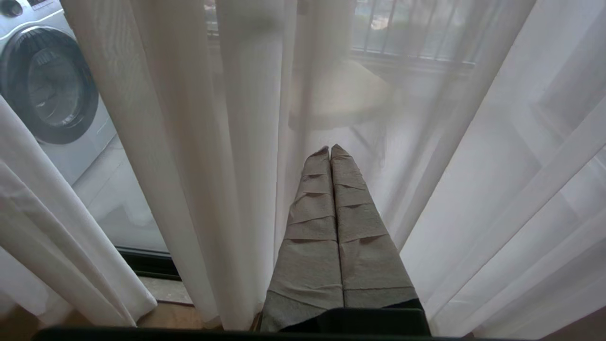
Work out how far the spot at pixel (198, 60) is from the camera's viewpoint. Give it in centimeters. 38 cm
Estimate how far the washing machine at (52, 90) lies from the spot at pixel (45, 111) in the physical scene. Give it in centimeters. 9 cm
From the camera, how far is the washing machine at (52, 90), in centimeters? 120 cm
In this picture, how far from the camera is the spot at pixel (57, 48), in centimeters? 119 cm
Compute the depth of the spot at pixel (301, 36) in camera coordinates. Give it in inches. 16 in
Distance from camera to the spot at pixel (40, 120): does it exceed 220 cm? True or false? false
